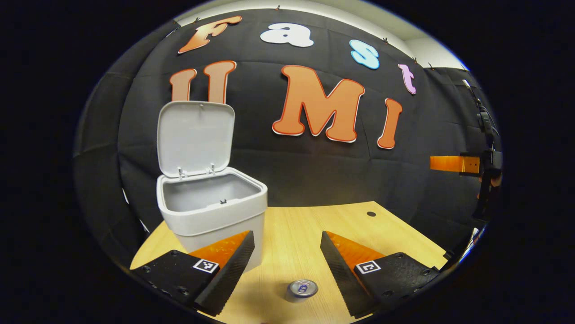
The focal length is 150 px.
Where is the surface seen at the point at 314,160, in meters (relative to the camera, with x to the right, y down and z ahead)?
(0.114, -0.023, 0.600)

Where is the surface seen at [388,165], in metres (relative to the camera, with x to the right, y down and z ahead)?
(0.576, 0.001, 0.680)

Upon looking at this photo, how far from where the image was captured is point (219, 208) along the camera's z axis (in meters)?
0.20

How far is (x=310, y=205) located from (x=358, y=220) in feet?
0.85

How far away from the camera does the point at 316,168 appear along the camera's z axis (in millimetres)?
615

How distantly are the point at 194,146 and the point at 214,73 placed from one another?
31.0 centimetres

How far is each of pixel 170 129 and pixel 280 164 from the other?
43.2 centimetres

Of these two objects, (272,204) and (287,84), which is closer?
(287,84)

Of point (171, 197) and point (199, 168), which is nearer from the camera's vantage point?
point (171, 197)

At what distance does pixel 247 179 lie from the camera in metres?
0.33

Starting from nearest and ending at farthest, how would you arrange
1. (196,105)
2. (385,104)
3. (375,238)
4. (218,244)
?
(218,244)
(196,105)
(375,238)
(385,104)

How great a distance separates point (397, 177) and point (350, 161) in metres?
0.44

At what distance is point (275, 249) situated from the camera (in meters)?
0.40

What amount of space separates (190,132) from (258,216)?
11.07 inches

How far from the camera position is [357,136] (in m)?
0.59

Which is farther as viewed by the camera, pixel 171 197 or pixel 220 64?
pixel 220 64

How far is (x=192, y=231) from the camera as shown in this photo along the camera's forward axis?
0.17 metres

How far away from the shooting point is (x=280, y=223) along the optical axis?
54.7 centimetres

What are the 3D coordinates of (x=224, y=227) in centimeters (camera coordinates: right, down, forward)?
(-11.3, 12.7, 21.7)

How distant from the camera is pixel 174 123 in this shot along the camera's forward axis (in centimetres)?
24.7

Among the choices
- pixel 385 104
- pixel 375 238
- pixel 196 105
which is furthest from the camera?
pixel 385 104

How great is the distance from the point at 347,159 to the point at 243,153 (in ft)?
1.51

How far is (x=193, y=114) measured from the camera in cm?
27.6
